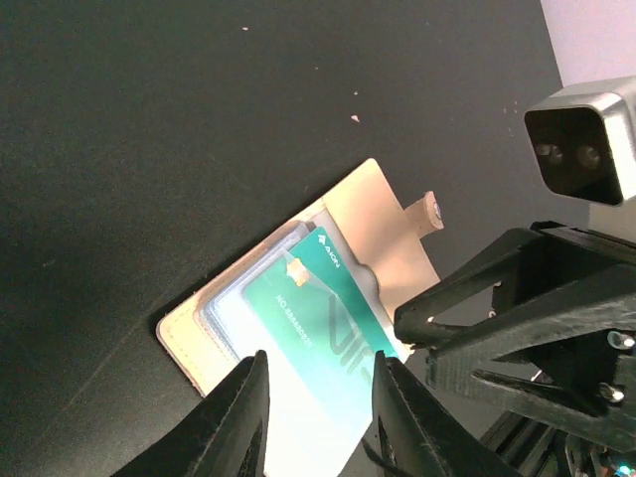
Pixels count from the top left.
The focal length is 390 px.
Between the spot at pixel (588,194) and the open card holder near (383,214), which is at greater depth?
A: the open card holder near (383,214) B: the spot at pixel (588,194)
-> A
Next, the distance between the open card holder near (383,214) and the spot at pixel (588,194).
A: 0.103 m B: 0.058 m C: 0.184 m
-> A
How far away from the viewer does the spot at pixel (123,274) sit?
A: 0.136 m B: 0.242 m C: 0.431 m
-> A
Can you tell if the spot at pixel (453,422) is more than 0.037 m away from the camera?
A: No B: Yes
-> B
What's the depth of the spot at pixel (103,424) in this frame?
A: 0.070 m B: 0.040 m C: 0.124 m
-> C
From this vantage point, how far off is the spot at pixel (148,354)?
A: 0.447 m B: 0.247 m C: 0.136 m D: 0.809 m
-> C
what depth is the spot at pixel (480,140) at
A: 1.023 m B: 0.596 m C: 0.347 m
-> C
